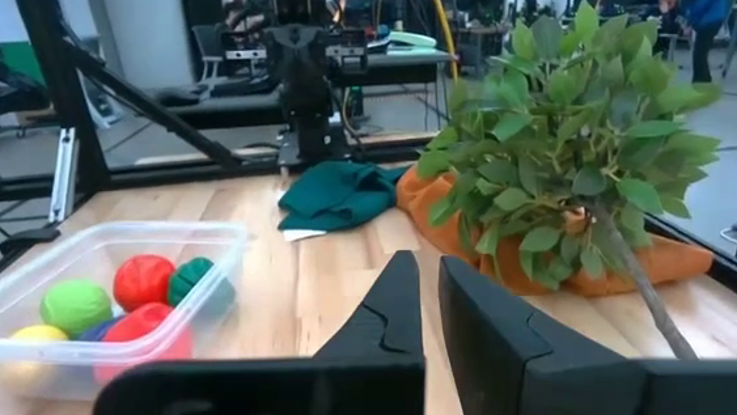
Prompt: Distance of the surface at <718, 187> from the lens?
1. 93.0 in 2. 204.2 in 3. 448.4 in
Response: 1.

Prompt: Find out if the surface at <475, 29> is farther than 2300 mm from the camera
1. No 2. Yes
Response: 2.

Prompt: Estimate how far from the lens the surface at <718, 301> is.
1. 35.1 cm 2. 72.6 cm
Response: 1.

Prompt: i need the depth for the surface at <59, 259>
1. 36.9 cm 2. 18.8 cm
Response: 1.

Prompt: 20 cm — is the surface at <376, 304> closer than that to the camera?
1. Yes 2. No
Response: 1.

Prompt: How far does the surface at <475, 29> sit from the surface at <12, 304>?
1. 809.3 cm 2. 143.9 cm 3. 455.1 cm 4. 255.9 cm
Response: 3.

